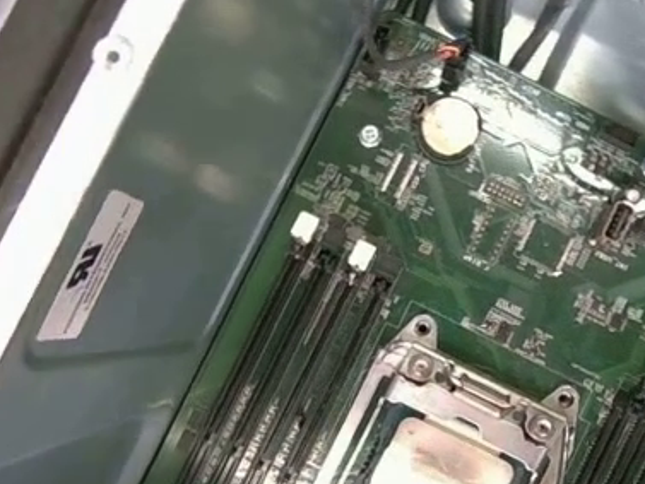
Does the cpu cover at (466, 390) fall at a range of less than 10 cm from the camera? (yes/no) no
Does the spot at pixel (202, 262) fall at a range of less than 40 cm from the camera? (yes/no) yes
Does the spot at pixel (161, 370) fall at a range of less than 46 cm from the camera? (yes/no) yes
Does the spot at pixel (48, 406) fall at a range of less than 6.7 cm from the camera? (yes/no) no
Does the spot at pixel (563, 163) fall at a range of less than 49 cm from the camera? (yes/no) yes
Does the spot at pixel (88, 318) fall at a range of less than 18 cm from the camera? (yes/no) yes
